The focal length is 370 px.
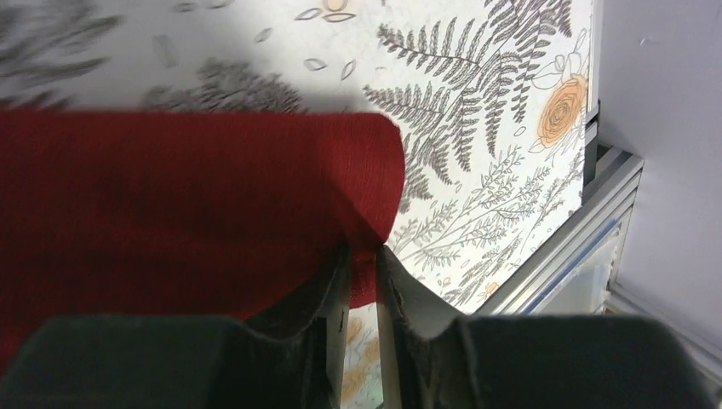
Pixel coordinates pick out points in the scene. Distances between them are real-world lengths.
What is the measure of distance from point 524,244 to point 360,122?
19.9 centimetres

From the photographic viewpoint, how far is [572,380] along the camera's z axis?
30 mm

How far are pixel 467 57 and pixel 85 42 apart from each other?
12.6cm

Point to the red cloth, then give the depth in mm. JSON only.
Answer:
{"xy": [196, 196], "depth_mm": 110}

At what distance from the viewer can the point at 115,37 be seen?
0.085 m

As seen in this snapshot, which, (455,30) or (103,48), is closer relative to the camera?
(103,48)

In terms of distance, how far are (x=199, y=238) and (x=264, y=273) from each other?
0.028 m

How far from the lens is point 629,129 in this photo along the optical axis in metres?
0.316

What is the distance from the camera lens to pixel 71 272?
0.104 meters

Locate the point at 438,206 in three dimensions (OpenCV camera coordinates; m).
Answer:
(0.038, -0.001, 0.191)

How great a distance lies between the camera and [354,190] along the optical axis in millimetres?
137

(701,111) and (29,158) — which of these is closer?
(29,158)

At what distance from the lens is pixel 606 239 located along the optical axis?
0.385m

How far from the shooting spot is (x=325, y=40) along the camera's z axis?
113 millimetres

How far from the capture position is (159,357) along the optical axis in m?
0.032

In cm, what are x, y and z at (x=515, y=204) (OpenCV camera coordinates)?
(9.7, -0.3, 23.7)

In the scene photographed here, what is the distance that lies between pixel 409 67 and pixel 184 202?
0.090 m

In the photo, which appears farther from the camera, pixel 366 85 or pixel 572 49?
pixel 572 49
